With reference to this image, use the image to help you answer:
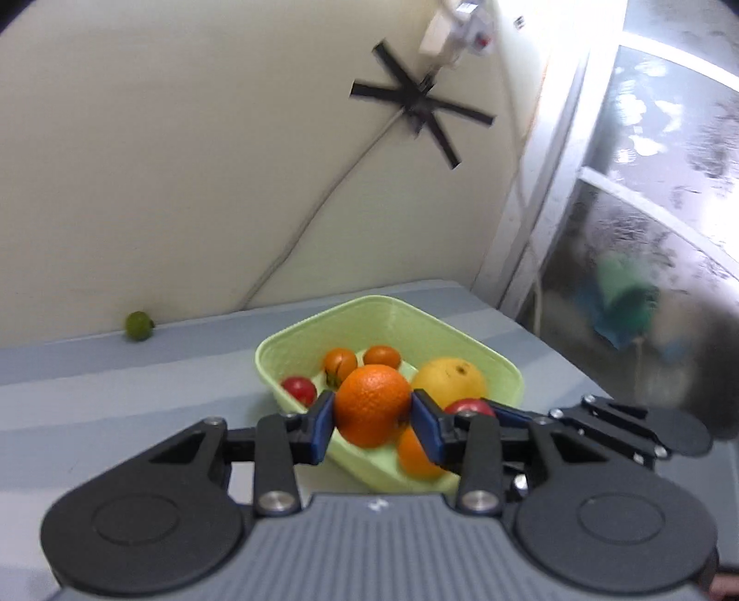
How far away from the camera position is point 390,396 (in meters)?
0.14

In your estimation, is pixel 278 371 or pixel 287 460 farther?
pixel 278 371

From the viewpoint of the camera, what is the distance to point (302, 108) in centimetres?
28.3

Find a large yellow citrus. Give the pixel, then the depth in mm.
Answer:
(451, 382), 244 mm

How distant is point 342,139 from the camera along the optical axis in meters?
0.33

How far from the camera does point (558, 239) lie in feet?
1.74

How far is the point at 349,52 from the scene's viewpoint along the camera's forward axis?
26.6 cm

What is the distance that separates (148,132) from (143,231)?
9.4 centimetres

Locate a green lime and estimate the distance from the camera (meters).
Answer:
[139,326], 0.281 meters

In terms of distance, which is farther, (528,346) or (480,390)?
(528,346)

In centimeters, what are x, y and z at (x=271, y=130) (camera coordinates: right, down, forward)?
(-10.0, -17.7, 28.0)

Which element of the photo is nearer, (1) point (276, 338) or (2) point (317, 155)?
(1) point (276, 338)

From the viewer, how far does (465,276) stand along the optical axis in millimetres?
599

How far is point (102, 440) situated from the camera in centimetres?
18.1

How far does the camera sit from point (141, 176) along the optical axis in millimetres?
232

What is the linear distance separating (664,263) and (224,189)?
1.933ft

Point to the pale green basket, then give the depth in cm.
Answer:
(467, 345), 30.9 cm

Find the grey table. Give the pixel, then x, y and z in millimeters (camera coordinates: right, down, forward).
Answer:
[93,416], at (-222, 77, 193)

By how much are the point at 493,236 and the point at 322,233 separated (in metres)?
0.34

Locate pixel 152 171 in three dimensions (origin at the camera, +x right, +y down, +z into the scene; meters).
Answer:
(-0.198, -0.129, 0.236)

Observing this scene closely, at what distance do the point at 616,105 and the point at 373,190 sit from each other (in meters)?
0.43
